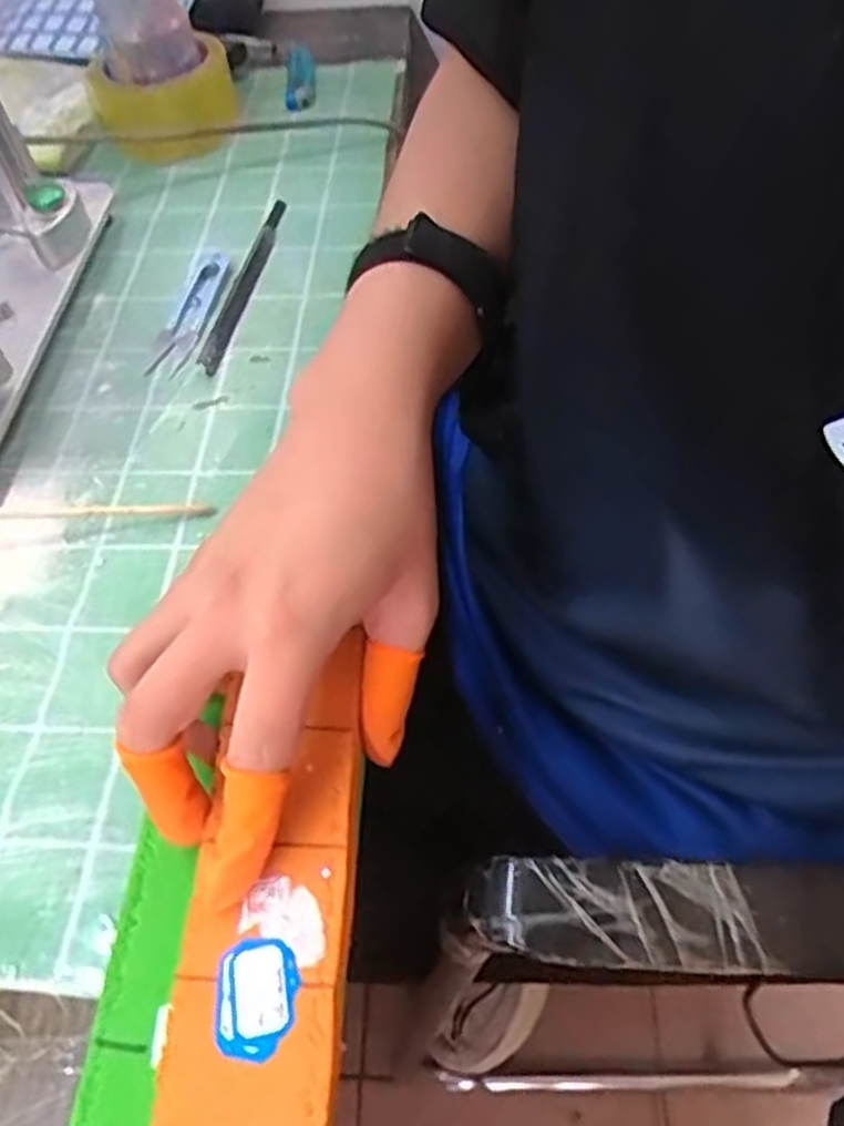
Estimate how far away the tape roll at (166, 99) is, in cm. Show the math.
Opposite edges: (96, 119), (234, 84)
True size parallel to the image plane ≈ 10.6 cm
Apparent size = √((234 − 96)² + (119 − 84)²) = 142 px
Focal length ≈ 820 px
Depth = focal length × true size / apparent size = 820 × 10.6 / 142 = 61.2 cm
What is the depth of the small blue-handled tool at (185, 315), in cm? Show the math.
Opposite edges: (216, 252), (150, 374)
True size parallel to the image plane ≈ 8.4 cm
Apparent size = √((216 − 150)² + (374 − 252)²) = 139 px
Depth = focal length × true size / apparent size = 820 × 8.4 / 139 = 49.6 cm
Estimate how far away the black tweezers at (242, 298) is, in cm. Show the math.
Opposite edges: (281, 200), (204, 372)
True size parallel to the image plane ≈ 11.7 cm
Apparent size = √((281 − 204)² + (372 − 200)²) = 188 px
Depth = focal length × true size / apparent size = 820 × 11.7 / 188 = 51.0 cm
